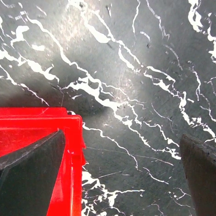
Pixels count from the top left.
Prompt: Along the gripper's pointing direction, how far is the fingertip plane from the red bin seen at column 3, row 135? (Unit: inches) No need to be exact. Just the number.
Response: 1

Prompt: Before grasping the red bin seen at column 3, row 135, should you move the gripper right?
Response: no

